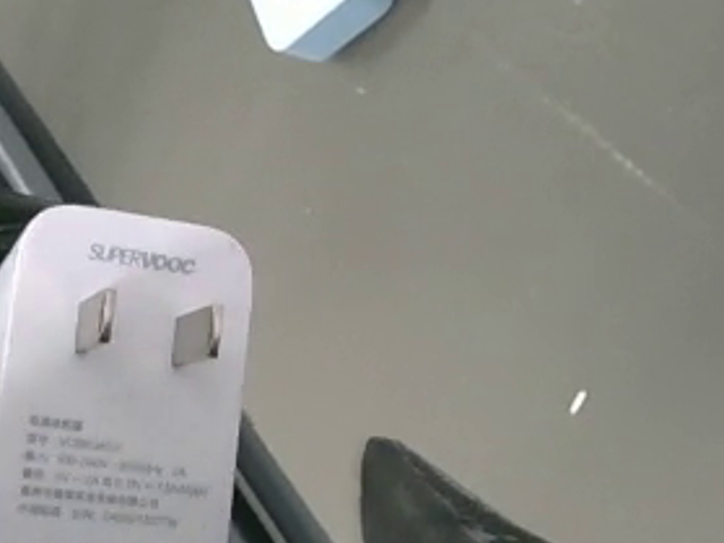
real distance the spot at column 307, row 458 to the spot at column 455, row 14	18 cm
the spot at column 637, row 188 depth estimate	31 cm
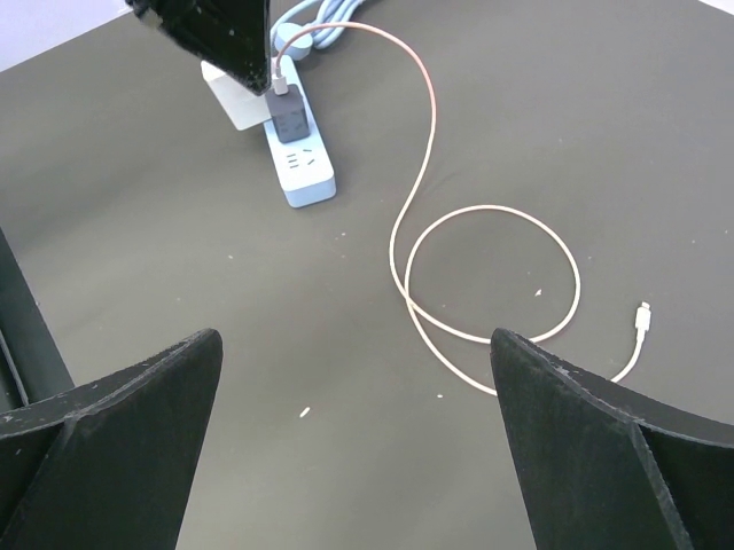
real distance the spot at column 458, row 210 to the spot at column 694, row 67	29 cm
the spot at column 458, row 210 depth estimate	37 cm
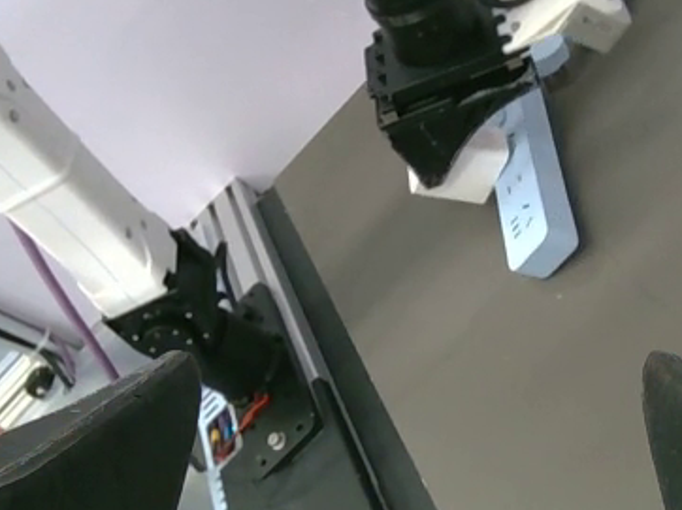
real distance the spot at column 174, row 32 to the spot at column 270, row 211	21 cm
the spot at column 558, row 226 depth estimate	45 cm
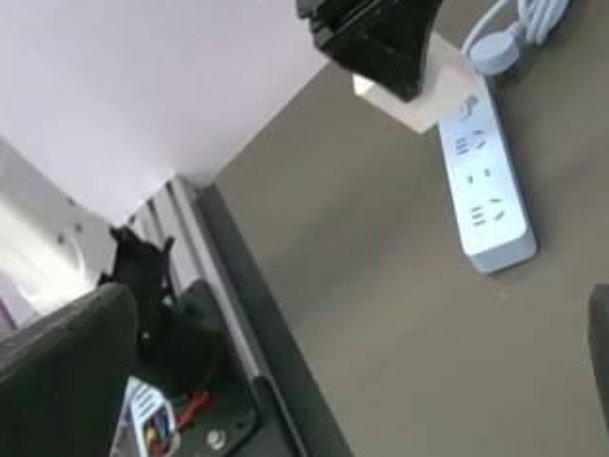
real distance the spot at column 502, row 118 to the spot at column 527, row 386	23 cm
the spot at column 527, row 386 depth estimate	43 cm
